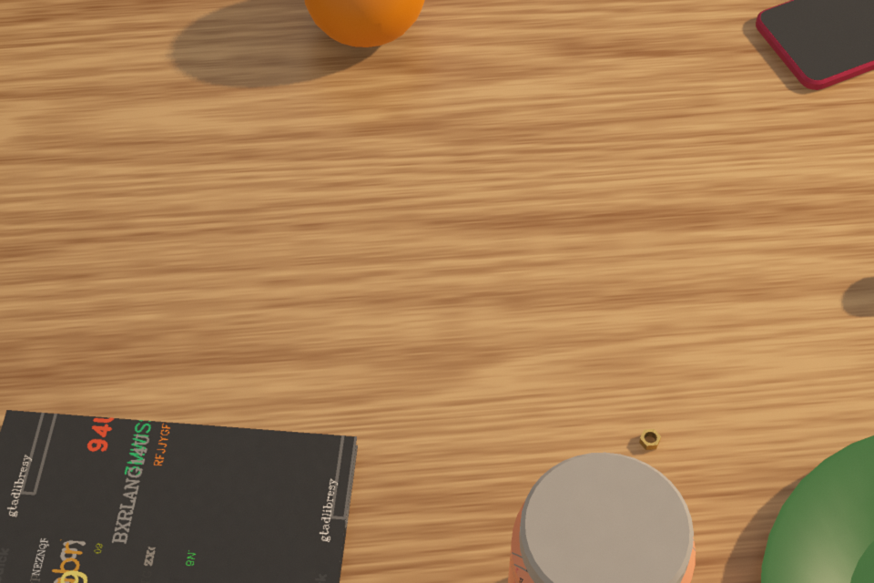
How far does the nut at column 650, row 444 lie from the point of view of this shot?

It's about 79.6 cm away.

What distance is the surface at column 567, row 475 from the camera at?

Its depth is about 66.4 cm.

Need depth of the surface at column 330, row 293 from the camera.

Approximately 85.7 cm.

